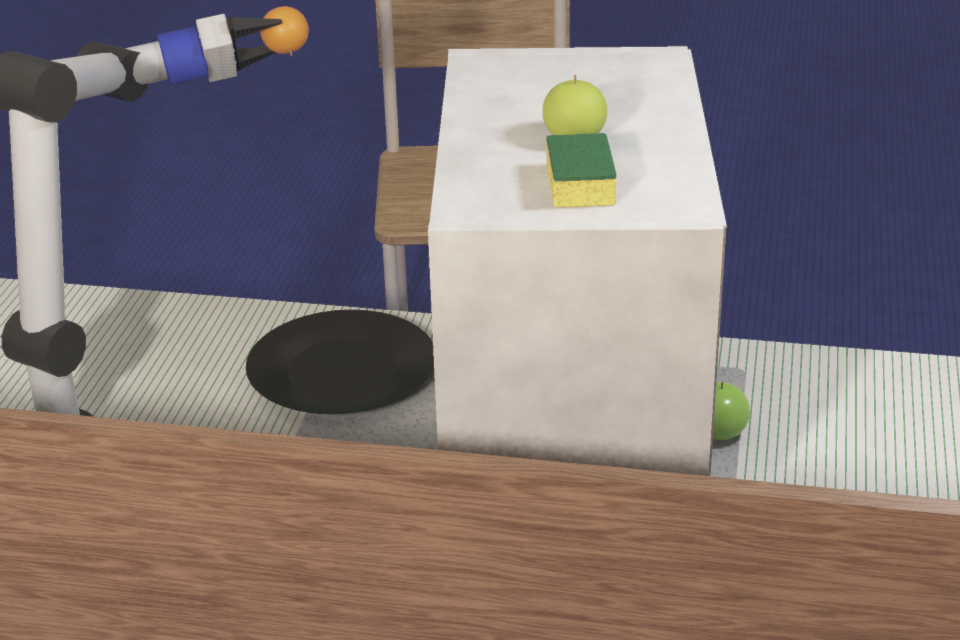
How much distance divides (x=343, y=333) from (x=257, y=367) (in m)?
0.145

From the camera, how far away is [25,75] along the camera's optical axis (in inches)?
73.36

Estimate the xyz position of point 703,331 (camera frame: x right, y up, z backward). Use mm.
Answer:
(235, -12, -1739)

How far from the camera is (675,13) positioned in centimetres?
566.5

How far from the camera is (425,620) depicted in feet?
4.966

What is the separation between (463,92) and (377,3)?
5.497 feet

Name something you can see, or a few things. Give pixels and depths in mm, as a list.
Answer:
- plate (340, 361): 2263 mm

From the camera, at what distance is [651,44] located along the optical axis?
5.439 m

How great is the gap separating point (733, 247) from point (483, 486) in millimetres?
2956

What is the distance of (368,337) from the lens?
2309 mm

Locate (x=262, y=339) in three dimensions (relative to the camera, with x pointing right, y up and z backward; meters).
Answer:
(-0.300, -0.027, -2.288)

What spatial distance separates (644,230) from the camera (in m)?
1.677

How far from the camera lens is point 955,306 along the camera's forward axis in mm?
4012

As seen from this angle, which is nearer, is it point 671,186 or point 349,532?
point 349,532

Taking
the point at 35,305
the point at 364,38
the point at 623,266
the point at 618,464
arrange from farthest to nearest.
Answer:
the point at 364,38, the point at 35,305, the point at 618,464, the point at 623,266

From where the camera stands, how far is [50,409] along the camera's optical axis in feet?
6.732

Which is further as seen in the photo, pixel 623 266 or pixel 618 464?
pixel 618 464

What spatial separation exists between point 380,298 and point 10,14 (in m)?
2.421
